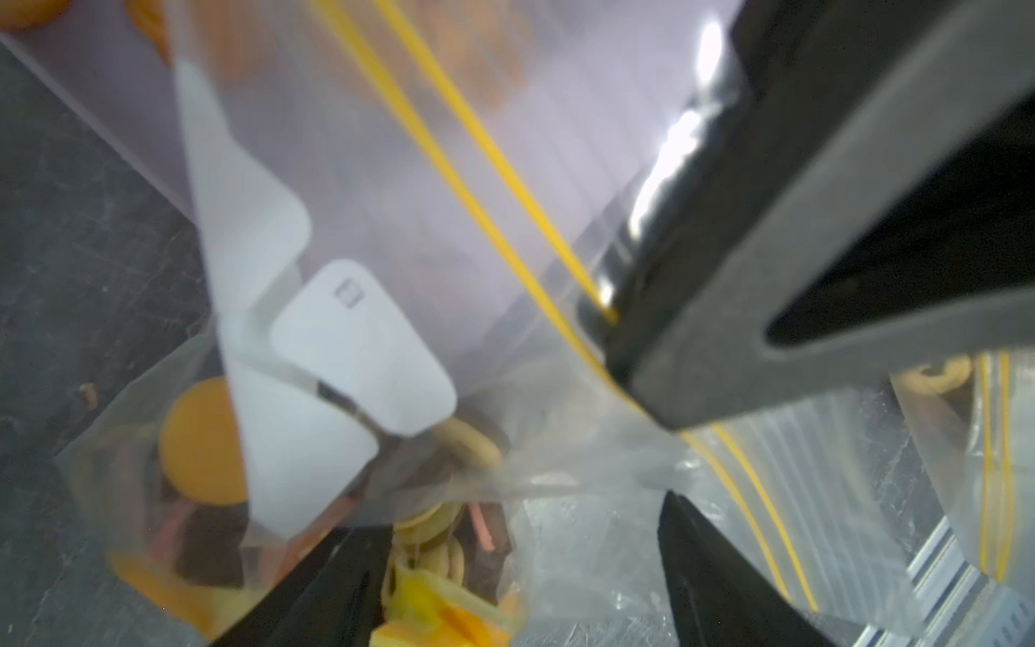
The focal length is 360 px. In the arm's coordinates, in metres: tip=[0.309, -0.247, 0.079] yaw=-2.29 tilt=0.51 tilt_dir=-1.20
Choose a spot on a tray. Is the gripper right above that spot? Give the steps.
Tray: at (99, 85)
Going straight down, the gripper lands at: (485, 433)
Gap right in the image ≈ -0.129 m
Gap up in the image ≈ 0.121 m
Image right, in the arm's axes = (cos(yaw), sin(yaw)) = (cos(-2.29), sin(-2.29)) = (-0.659, -0.752)
Image up, in the arm's axes = (-sin(yaw), cos(yaw)) = (0.752, -0.659)
Move = gap right × image right + gap up × image up = -0.129 × (-0.659, -0.752) + 0.121 × (0.752, -0.659) = (0.176, 0.017) m
New position = tip + move = (0.309, -0.247) + (0.176, 0.017) = (0.485, -0.230) m
Length of the move = √(0.176² + 0.017²) = 0.177 m
Lined up (within 0.02 m)? 0.177 ≥ 0.02, so no
